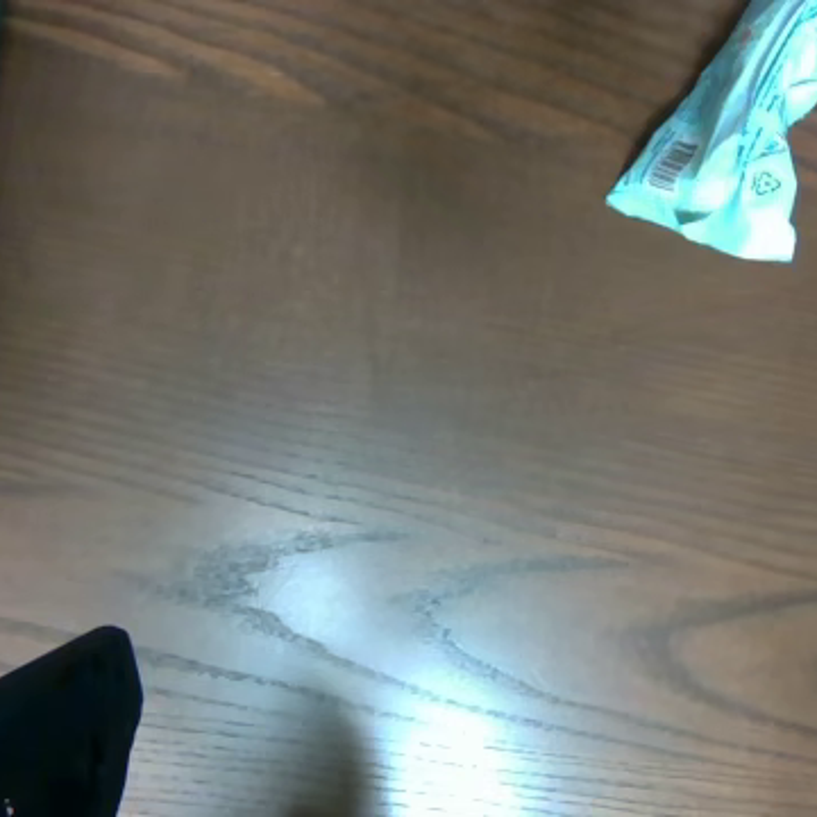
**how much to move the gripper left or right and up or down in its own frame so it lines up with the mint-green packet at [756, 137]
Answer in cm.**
Right 10.5 centimeters and up 4.2 centimeters.

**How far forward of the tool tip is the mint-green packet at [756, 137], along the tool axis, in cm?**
About 23.6 centimeters.

